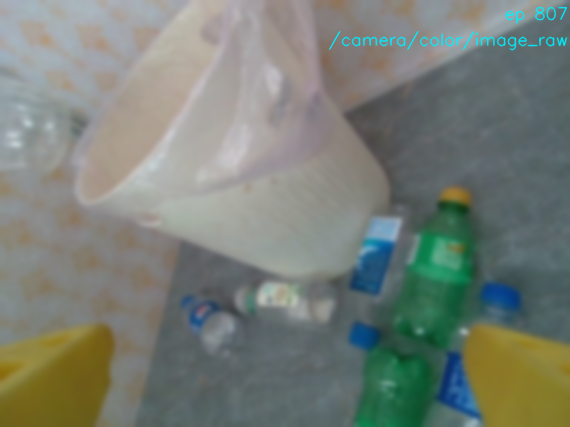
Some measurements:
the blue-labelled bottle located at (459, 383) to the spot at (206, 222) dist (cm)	25.0
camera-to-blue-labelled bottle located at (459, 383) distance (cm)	27.4
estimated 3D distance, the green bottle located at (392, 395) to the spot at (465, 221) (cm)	18.1
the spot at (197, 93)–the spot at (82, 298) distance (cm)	60.3
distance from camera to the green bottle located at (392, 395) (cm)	30.5
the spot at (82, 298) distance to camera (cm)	67.0
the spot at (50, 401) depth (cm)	7.0
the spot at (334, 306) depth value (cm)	43.2
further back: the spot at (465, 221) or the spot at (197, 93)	spot at (465, 221)
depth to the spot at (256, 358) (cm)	49.5
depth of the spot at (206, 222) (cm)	32.1
